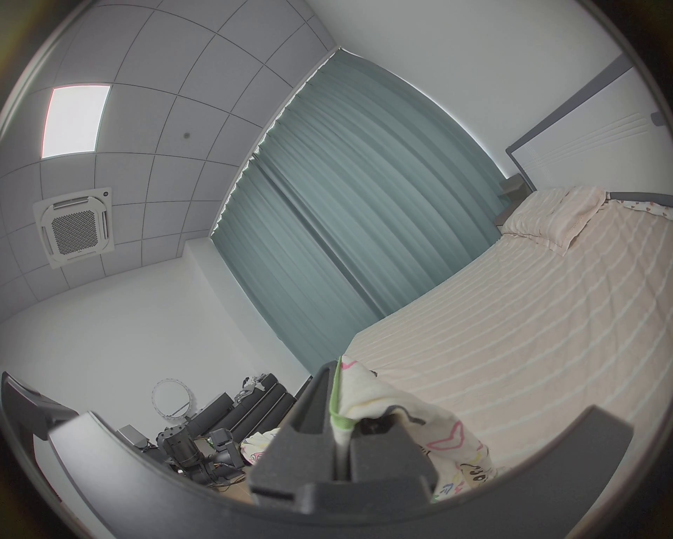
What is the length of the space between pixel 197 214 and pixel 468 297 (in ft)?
10.384

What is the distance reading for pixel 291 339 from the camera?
8.187 ft

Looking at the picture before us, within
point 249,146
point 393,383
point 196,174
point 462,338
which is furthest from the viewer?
point 249,146

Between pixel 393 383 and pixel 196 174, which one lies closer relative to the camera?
pixel 393 383

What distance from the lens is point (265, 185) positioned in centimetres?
204.3

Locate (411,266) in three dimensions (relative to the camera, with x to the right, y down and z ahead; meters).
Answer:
(0.701, -0.031, 1.621)

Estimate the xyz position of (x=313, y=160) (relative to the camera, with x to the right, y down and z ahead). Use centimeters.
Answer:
(-24.1, -114.9, 172.6)

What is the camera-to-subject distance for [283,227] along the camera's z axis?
6.820 feet

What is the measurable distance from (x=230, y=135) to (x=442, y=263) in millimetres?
2595

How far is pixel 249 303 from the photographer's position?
262.3 centimetres

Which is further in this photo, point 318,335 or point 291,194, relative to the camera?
point 318,335

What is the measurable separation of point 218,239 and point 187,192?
1017 millimetres

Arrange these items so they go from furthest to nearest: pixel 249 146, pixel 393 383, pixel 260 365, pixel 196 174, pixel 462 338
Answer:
pixel 260 365, pixel 249 146, pixel 196 174, pixel 393 383, pixel 462 338

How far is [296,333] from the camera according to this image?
7.960ft

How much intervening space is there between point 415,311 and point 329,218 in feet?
3.936

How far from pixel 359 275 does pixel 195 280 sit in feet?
8.441

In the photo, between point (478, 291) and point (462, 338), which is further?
point (478, 291)

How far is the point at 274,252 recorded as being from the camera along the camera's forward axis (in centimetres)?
223.2

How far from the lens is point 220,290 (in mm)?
2392

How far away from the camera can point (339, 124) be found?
1518 mm

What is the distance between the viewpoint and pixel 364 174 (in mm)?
1577

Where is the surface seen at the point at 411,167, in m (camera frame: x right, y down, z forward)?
(0.662, -0.902, 1.402)

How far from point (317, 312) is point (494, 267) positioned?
6.055 feet
